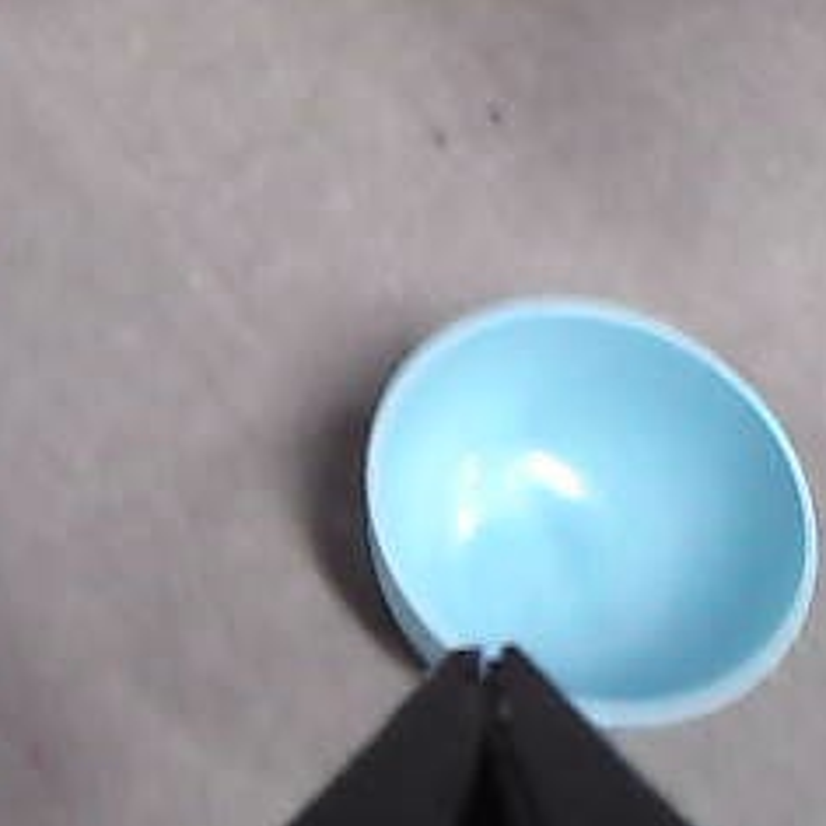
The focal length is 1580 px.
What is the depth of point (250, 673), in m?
0.417
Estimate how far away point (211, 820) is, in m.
0.395
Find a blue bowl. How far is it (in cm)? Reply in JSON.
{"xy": [586, 498], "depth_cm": 45.7}
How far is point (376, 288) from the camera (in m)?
0.490
